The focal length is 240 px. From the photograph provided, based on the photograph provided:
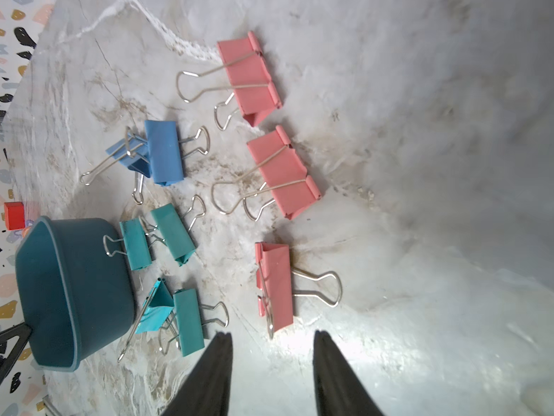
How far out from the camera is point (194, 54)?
19.6 cm

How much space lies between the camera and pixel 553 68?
0.299 ft

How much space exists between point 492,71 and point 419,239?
73 millimetres

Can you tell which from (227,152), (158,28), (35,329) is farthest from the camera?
(35,329)

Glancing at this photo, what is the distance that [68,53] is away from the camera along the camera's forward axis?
1.116 feet

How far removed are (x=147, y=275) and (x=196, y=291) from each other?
8.8cm

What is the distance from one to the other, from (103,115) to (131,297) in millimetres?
214

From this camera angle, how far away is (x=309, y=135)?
0.484 ft

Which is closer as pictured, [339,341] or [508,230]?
[508,230]

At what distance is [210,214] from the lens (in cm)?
20.3

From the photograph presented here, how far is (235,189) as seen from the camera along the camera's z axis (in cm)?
18.5

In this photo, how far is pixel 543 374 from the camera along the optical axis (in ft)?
0.331

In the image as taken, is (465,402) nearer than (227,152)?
Yes

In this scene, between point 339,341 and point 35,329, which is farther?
point 35,329

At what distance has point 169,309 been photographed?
0.787 feet

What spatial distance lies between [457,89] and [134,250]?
11.31 inches

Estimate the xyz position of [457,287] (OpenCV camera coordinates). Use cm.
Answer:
(8.5, 3.5, 11.4)

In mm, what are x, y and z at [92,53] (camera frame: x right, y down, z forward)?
(-233, -182, 296)

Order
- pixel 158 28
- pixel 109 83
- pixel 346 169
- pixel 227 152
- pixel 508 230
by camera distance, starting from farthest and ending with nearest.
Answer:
pixel 109 83 > pixel 158 28 > pixel 227 152 > pixel 346 169 > pixel 508 230

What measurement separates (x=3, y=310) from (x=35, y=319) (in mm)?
446

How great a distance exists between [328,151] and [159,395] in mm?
328

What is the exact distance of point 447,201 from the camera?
113 mm

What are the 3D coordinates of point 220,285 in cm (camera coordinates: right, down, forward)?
(-5.0, 6.2, 20.5)
